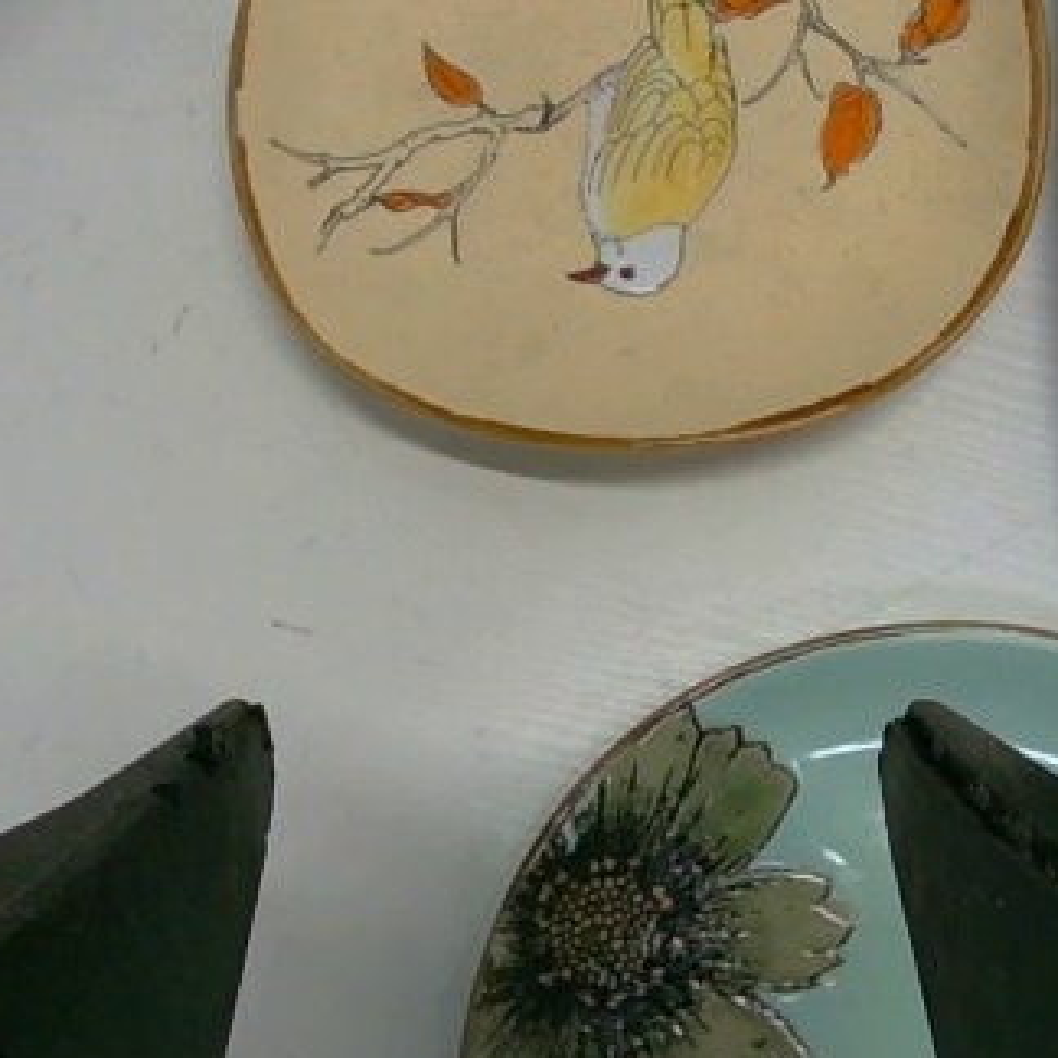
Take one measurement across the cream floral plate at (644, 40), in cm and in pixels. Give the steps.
Physical size ~ 19.7 cm
Edge pixels: (233, 93), (1046, 93)
Size in pixels = 1046 - 233 = 813 px
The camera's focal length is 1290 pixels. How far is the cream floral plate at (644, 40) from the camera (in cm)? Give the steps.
Distance from the camera = focal length * physical size / size in pixels = 1290 * 19.7 / 813 = 31.3 cm
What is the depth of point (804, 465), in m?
0.309
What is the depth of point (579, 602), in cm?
30.5
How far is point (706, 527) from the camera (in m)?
0.307
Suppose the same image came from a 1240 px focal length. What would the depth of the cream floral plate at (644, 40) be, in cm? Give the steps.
Distance from the camera = focal length * physical size / size in pixels = 1240 * 19.7 / 813 = 30.0 cm
